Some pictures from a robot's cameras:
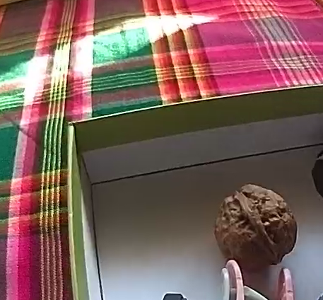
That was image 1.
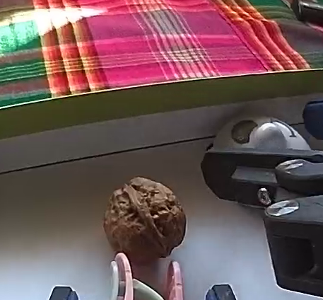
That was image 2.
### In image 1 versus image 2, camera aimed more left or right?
left

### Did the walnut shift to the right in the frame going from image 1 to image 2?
no

